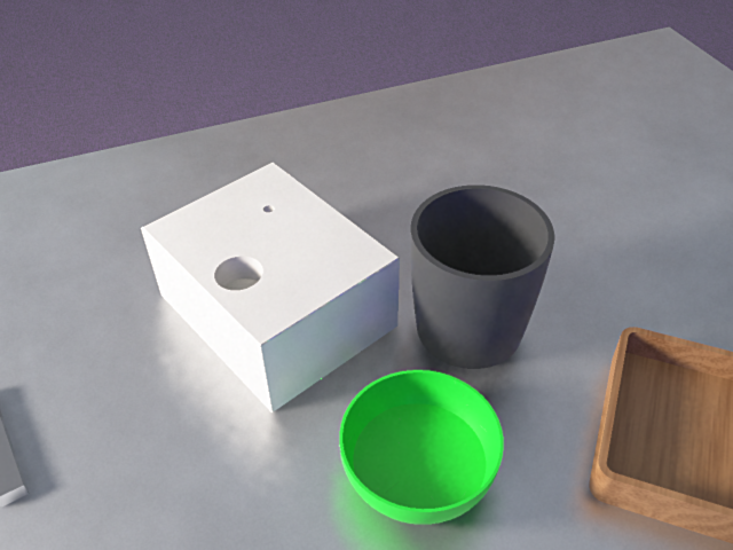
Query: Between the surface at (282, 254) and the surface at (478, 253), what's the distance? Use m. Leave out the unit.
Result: 0.096
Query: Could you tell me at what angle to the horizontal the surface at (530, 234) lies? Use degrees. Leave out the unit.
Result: 88
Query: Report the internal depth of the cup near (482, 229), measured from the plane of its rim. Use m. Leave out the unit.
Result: 0.059
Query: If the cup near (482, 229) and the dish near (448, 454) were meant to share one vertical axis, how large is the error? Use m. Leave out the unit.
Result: 0.080
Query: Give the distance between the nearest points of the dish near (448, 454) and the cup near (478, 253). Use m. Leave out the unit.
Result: 0.020
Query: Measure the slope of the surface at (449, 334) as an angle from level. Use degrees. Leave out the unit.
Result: 85
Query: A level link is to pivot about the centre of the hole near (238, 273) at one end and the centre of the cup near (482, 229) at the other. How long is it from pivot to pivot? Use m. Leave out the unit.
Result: 0.105
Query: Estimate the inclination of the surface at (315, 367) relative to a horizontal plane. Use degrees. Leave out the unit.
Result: 90
